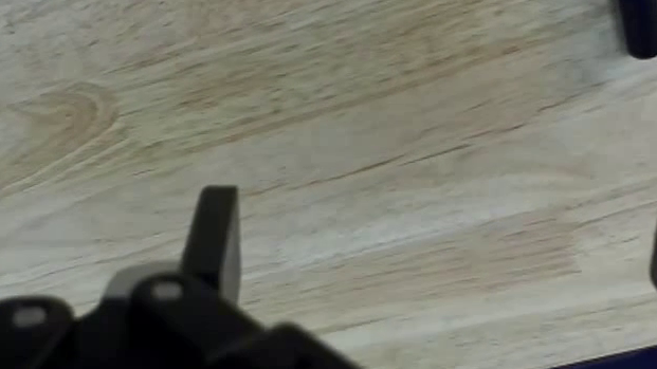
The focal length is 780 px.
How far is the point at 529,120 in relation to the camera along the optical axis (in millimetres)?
403

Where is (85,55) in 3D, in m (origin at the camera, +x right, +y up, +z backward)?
(-0.124, 0.066, -0.387)

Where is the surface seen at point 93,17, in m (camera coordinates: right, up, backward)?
(-0.116, 0.083, -0.375)

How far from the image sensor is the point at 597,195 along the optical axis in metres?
0.43

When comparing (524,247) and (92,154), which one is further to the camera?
(524,247)

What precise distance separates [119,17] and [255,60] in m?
0.07

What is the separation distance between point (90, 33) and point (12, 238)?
0.14 metres

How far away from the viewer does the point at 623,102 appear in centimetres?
39.7

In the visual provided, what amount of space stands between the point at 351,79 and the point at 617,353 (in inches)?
9.76

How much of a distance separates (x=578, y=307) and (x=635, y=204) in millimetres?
77

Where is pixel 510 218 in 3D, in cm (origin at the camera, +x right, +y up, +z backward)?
(10.1, -1.8, -43.8)

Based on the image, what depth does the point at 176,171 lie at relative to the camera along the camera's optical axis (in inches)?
16.71

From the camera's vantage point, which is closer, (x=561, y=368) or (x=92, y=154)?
(x=92, y=154)

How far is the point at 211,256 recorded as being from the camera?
128 millimetres

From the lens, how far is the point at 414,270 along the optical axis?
1.505 ft

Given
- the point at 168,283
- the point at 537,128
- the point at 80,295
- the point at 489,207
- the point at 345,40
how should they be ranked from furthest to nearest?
the point at 80,295
the point at 489,207
the point at 537,128
the point at 345,40
the point at 168,283

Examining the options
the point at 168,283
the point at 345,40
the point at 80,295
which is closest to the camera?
the point at 168,283

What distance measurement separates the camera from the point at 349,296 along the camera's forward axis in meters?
0.47

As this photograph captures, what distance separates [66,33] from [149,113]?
2.31 inches

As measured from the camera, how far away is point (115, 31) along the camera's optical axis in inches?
14.93

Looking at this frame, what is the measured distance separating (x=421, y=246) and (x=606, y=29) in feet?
0.51

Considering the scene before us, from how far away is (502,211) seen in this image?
43.5cm
